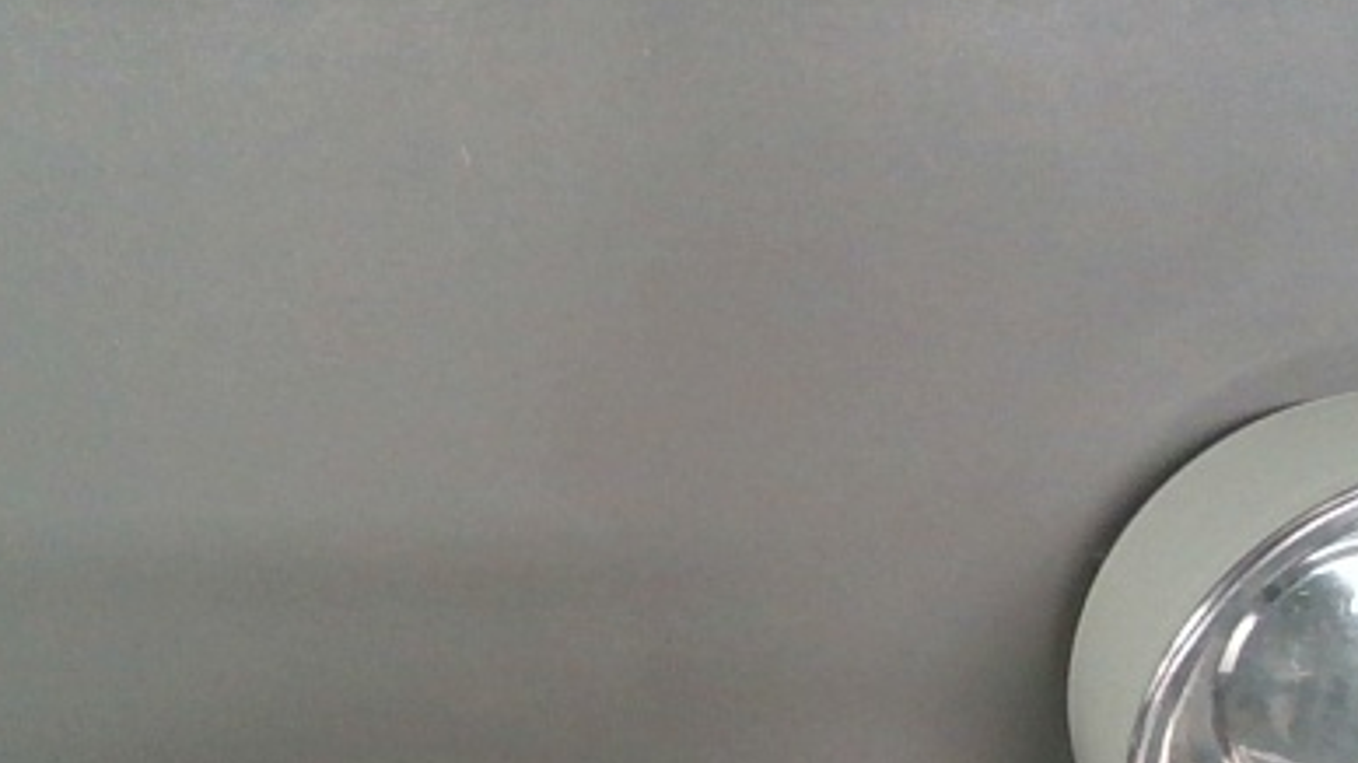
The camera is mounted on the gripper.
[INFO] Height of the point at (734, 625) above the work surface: 0.0 centimeters
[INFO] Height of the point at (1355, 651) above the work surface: 5.5 centimeters
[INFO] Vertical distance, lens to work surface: 55.7 centimeters
